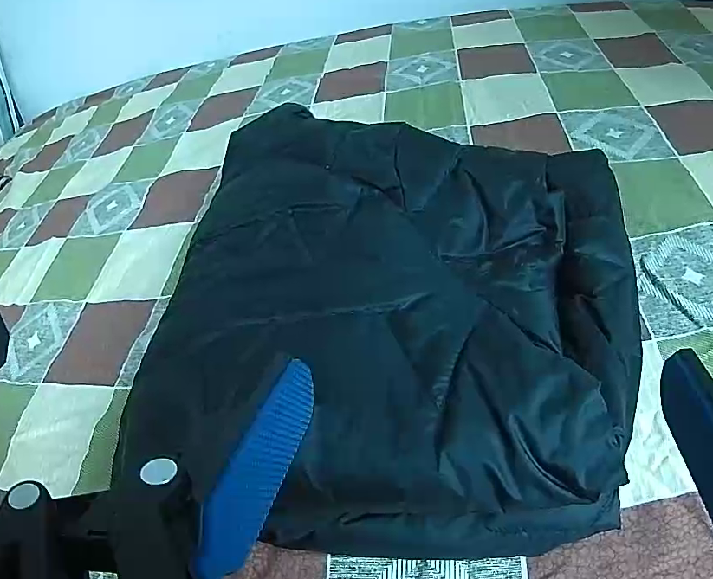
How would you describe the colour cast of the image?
Cool and slightly bluish

closest to cam between the jacket at x=412, y=319 and the surface at x=690, y=420?
surface at x=690, y=420

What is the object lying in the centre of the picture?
A folded dark puffy jacket

distance from camera to the surface at x=25, y=329, in millimeters? A rough figure will do.
465

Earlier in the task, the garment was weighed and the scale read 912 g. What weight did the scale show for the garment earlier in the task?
912 g

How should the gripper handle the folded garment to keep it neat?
Grasp all layers gently and lift slowly

depth from camera for the surface at x=100, y=112
Give it in millimeters. A rough figure will do.
849

